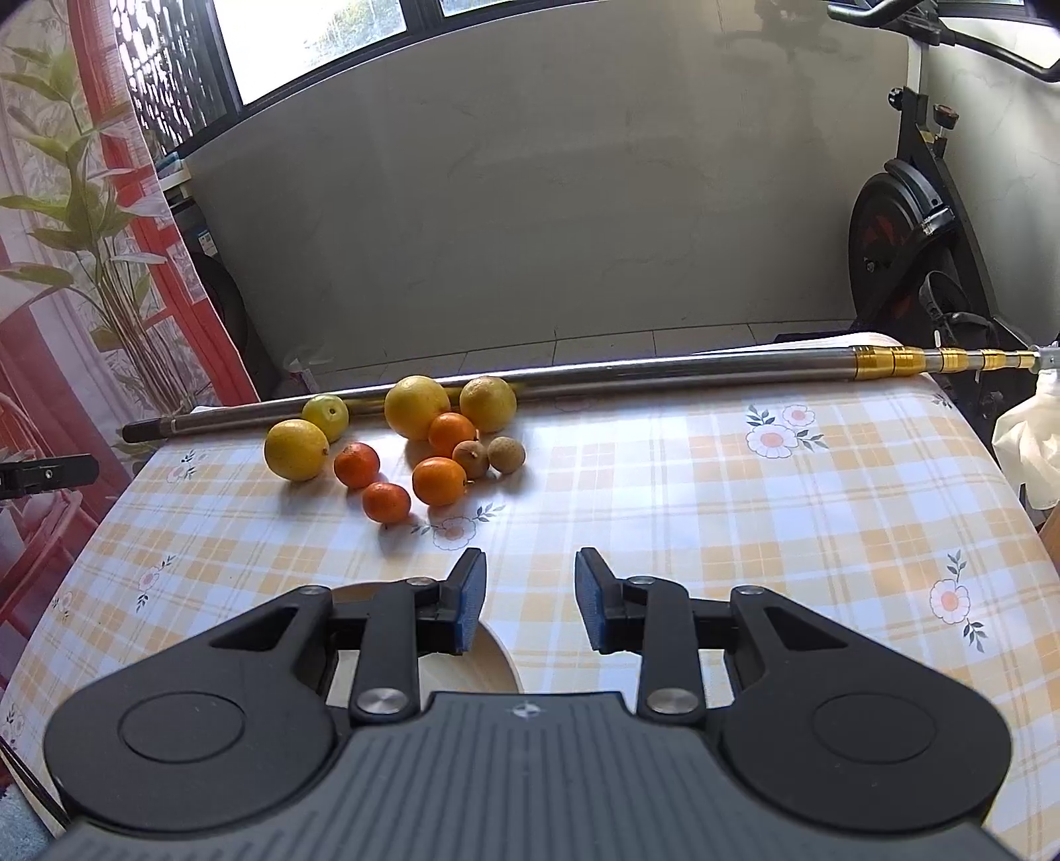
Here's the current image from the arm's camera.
If the robot exchanged the positions of the lemon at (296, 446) and the yellow-green fruit at (487, 399), would the yellow-green fruit at (487, 399) appear on the left or right of the lemon?
A) left
B) right

A

Assuming the lens faces north, is the yellow-green fruit at (487, 399) east or west of the lemon?
A) west
B) east

B

